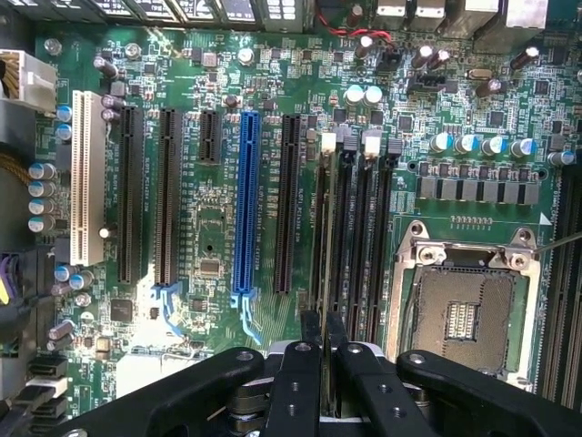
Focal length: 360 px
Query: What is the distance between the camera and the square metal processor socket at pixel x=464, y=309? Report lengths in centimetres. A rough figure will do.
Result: That's 19 cm.
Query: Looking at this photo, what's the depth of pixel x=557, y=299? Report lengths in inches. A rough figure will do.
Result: Approximately 7 in.
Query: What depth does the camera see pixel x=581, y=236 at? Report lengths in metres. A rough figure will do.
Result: I'd say 0.16 m.
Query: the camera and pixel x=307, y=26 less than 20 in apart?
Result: yes
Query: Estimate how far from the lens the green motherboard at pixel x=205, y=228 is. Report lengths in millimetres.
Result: Around 188 mm.
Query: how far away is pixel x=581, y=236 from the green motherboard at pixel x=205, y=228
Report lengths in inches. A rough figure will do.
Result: Looks like 7 in.
